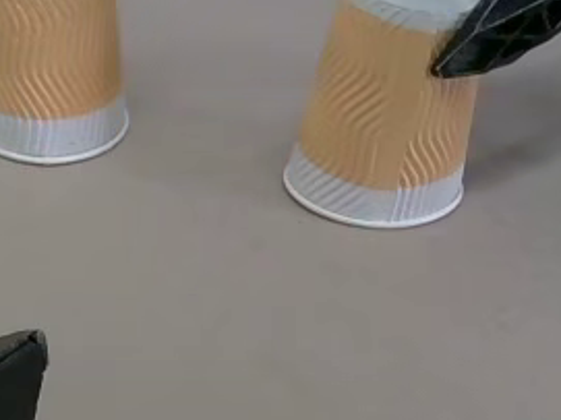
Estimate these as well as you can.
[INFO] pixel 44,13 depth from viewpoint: 308 mm
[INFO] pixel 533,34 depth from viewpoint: 295 mm
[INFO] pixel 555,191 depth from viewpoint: 360 mm
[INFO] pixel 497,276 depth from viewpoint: 302 mm
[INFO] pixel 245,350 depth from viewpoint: 252 mm
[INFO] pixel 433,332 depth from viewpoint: 272 mm
